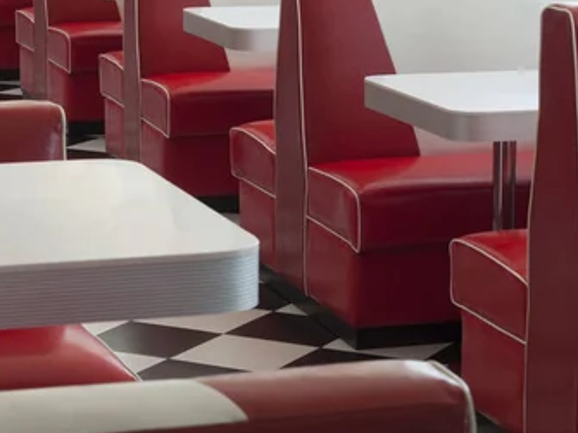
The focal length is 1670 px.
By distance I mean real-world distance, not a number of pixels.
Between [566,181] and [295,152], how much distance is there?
1.40m

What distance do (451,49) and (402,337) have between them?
0.76 meters

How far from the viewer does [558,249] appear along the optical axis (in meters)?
2.87

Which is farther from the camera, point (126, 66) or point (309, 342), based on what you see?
point (126, 66)

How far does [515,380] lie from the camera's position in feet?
10.2

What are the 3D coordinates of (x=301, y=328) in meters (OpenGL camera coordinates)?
(0.03, -0.27, -4.09)

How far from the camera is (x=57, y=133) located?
2879mm

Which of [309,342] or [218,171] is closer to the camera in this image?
[309,342]

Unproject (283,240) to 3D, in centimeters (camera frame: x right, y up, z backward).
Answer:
(-1, -6, -432)

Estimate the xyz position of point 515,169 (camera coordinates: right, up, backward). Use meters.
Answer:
(0.49, 0.10, -3.61)

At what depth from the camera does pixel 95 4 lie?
659 cm

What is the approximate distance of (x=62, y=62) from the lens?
6424 millimetres

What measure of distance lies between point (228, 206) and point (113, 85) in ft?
2.62

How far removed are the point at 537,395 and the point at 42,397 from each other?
7.13 feet

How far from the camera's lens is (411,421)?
0.96 metres

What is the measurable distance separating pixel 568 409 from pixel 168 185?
1.05m

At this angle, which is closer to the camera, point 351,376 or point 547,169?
point 351,376

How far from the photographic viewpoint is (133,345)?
3949mm

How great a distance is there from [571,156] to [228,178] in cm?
254

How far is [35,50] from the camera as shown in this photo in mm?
6924

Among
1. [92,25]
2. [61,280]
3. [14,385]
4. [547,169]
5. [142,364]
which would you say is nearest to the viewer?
[61,280]

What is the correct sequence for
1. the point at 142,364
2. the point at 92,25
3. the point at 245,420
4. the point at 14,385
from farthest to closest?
the point at 92,25
the point at 142,364
the point at 14,385
the point at 245,420

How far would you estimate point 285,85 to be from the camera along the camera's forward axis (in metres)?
4.16
